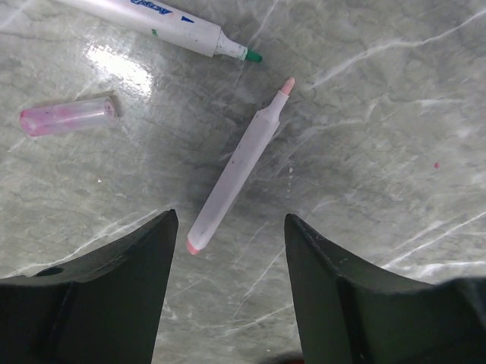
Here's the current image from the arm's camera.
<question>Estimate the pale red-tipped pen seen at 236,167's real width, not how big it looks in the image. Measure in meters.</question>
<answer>0.013 meters</answer>
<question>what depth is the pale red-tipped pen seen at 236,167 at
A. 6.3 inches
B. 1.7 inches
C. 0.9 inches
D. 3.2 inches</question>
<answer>A</answer>
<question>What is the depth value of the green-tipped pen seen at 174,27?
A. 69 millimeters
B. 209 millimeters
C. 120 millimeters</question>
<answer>C</answer>
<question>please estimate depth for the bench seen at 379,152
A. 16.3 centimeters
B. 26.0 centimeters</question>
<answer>A</answer>
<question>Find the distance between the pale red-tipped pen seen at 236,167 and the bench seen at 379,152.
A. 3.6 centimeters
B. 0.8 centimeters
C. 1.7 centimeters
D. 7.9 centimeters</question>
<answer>D</answer>
